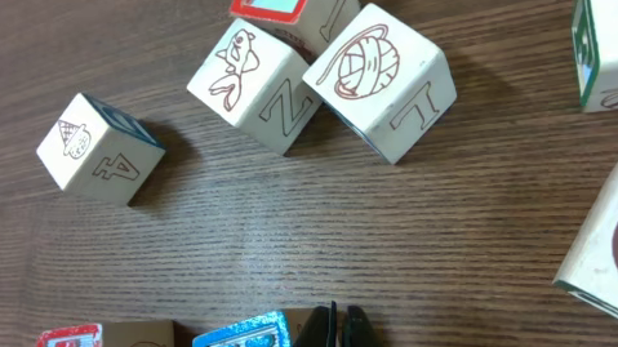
i need the depth for the surface at (13, 283)
Answer in m. Return JSON.
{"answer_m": 0.206}
For the surface at (22, 268) and the surface at (614, 7), whose distance to the camera is larger? Return JSON.
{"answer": "surface at (22, 268)"}
how far apart the surface at (22, 71) and the surface at (13, 283)
Answer in m. Return JSON.
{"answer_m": 0.126}
Kindly provide the distance between the surface at (388, 74) and the surface at (94, 200). Answer in m. Return JSON.
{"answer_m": 0.151}
What's the camera's distance to the surface at (94, 200), in m? Return JSON.
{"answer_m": 0.196}
Please estimate how far the surface at (22, 268) lies from the surface at (614, 7). Answer in m. Return JSON.
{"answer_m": 0.249}
